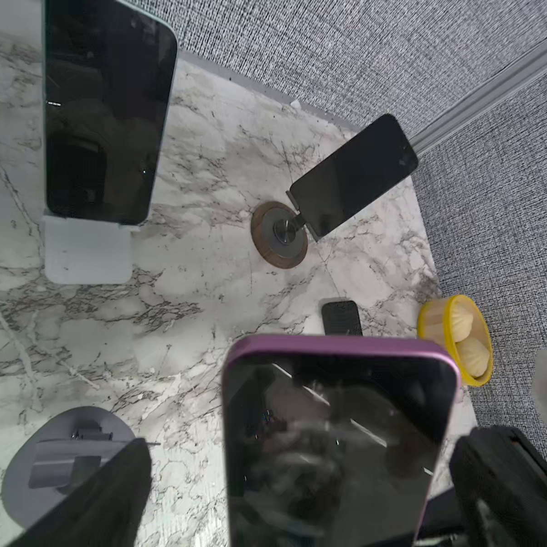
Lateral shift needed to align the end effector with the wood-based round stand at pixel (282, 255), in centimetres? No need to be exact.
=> left 2 centimetres
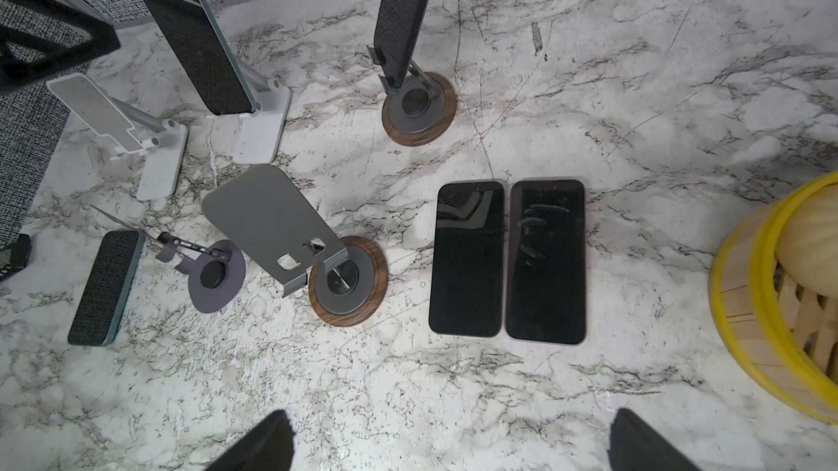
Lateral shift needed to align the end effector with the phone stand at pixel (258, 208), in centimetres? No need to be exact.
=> left 15 centimetres
